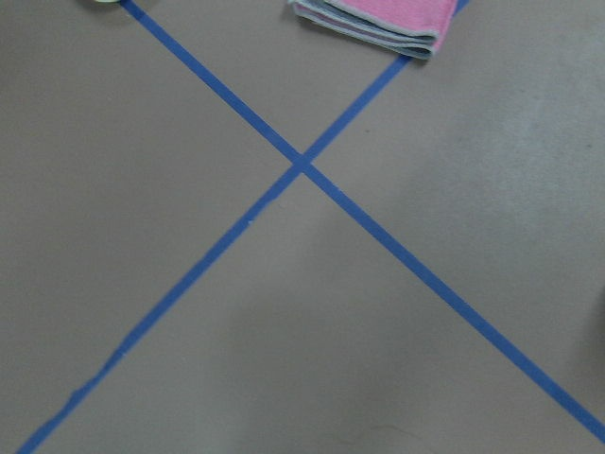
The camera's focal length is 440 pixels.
Which of point 590,346 and point 460,36 is the camera farther from?
point 460,36

what is distance of point 458,93 to the camera
Give it in centimetres. Number only.
35.2

How far into the scene is point 227,96, counting from the camera (centimetres)? Number only.
37.0

How far away does point 329,280 sit from the point where this was shot (centimetres)? Number only.
33.7

Can you tell me which is farther away, point 47,139 or point 337,361?
point 47,139

What's the as-the-crow-flies distance from point 460,36 to point 458,93 (centimetres)? Number only.
5.0

Taking depth into account, what's the distance between point 227,96 and point 337,361 (centimetres)? Number only.
23.4

